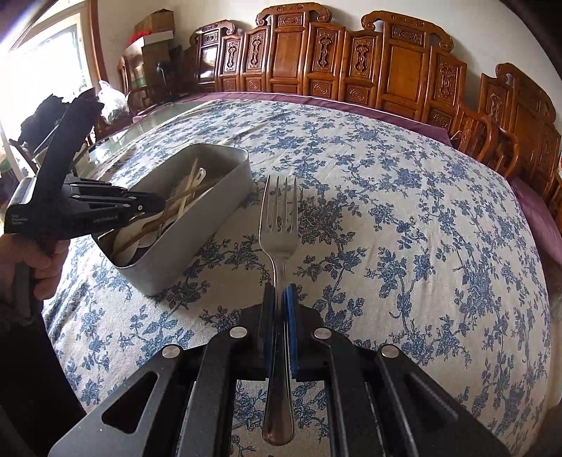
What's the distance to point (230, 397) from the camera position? 5.2 centimeters
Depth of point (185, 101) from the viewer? 123.2 centimeters
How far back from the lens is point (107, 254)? 20.4 centimeters
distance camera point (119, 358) 14.4 centimeters
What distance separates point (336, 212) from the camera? 25.9 centimeters
